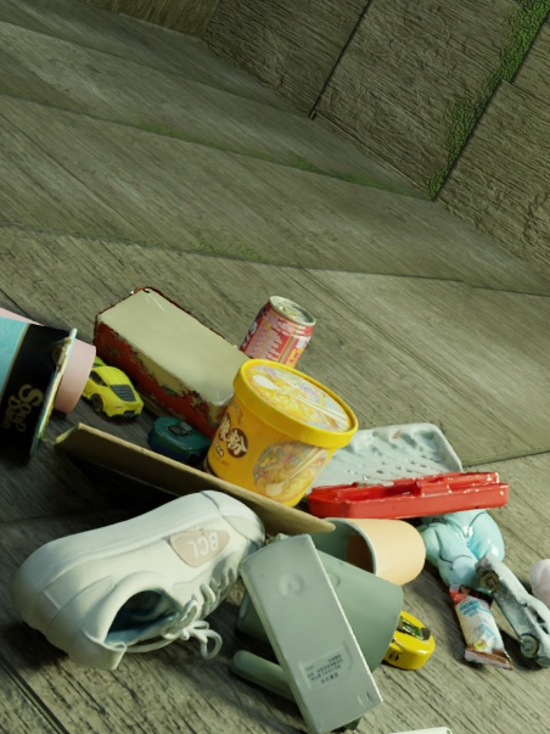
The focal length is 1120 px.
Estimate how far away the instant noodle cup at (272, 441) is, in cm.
101.5
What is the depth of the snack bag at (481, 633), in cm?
101.3
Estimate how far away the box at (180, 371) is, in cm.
109.3
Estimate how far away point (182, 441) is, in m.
1.028
